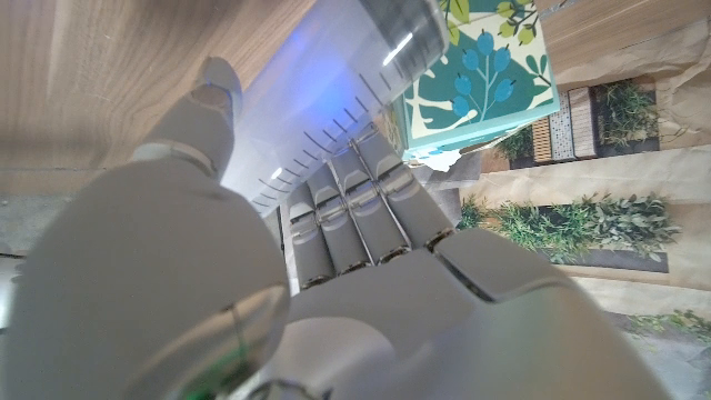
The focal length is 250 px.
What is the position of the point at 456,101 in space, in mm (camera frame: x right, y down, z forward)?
(77, -70, 181)

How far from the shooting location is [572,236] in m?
0.482

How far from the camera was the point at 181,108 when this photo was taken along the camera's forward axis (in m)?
0.079

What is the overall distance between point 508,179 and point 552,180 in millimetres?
74

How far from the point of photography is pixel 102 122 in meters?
0.329

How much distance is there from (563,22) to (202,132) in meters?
0.436

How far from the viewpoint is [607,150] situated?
17.37 inches

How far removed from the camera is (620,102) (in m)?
0.428

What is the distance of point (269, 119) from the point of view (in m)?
0.108

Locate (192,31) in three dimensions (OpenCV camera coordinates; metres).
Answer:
(-0.135, -0.138, 0.214)

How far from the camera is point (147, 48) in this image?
0.222 metres

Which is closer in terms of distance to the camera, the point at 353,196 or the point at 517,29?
the point at 353,196

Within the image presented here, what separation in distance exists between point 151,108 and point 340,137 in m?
0.337

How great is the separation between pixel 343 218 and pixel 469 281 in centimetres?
5.6

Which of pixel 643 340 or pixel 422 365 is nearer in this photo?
pixel 422 365

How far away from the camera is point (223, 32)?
0.221m

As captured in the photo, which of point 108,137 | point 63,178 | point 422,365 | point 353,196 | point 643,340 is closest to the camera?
point 422,365

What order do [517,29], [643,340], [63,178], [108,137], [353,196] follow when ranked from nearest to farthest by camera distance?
[353,196], [517,29], [108,137], [643,340], [63,178]

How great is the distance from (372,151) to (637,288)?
23.76 inches

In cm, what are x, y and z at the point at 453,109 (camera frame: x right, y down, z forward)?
(7.6, -6.5, 18.2)

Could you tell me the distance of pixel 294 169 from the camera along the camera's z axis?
115 mm

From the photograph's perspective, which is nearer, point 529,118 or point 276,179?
point 276,179
